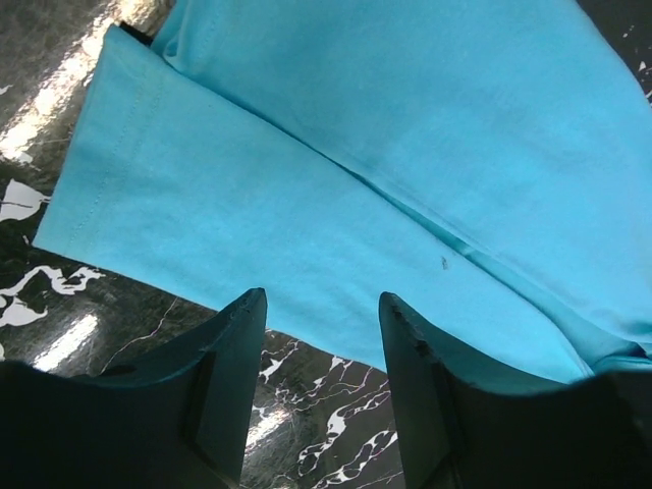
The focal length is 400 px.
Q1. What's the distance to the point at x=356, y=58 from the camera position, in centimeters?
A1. 15.8 centimeters

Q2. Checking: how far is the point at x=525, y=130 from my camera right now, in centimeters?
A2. 19.2 centimeters

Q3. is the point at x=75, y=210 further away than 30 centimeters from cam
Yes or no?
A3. no

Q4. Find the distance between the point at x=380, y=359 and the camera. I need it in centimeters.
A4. 25.8 centimeters

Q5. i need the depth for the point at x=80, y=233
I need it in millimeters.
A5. 162 millimeters

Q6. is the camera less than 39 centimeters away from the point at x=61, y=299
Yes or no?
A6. yes

